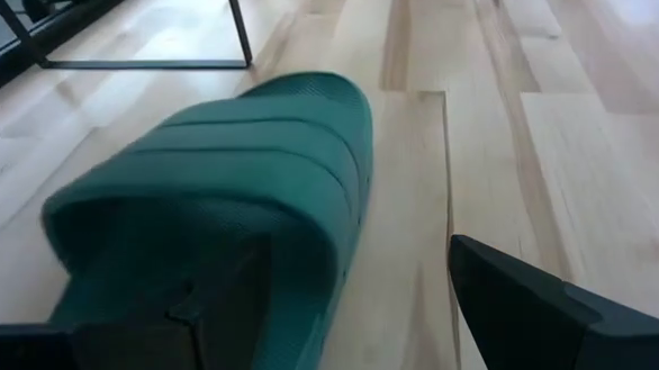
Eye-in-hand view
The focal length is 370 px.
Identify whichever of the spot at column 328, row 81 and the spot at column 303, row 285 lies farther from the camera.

The spot at column 328, row 81, by depth.

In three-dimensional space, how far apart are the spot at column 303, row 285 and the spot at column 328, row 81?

Straight line: 10.8 centimetres.

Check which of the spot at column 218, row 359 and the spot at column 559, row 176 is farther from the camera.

The spot at column 559, row 176, it's more distant.

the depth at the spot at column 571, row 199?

Close to 16.7 centimetres.

